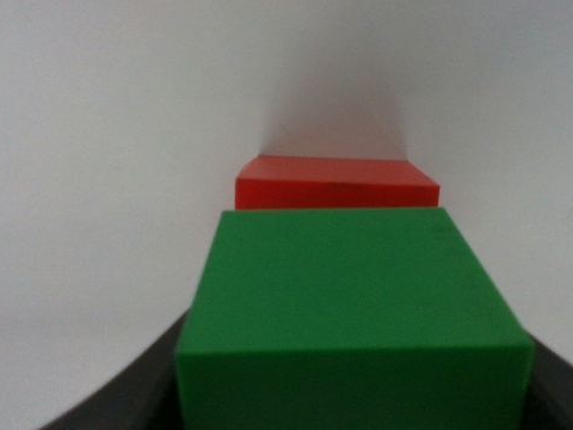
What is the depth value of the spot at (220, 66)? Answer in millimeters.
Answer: 165 mm.
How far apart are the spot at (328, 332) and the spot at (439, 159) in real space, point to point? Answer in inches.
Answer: 4.2 in.
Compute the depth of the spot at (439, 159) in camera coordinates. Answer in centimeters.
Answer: 16.9 cm.
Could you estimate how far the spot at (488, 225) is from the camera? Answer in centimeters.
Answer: 17.4 cm.
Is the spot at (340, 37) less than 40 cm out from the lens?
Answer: Yes.
